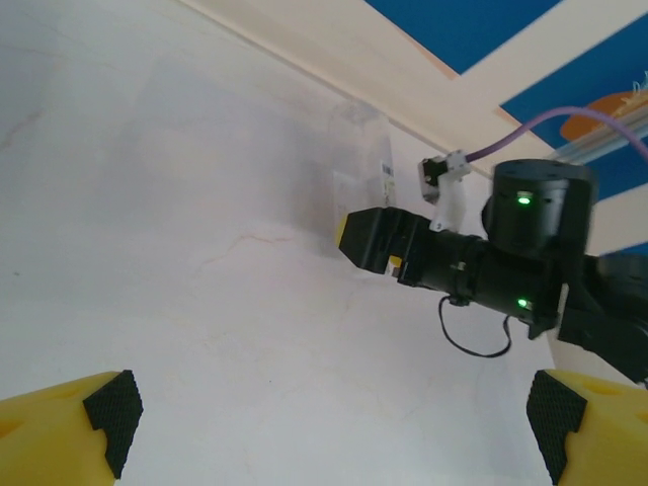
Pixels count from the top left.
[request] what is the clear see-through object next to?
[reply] it's next to the end of the black robot arm.
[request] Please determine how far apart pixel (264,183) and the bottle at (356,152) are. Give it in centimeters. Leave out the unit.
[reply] 13.1
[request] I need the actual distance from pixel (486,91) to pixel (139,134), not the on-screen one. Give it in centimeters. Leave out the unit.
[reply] 58.7
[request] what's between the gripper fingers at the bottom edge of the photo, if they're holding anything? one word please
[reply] nothing
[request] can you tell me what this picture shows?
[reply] a black robot arm reaches over a pale, faintly veined surface near a clear bottle, with two yellow gripper fingers with black pads at the bottom corners.
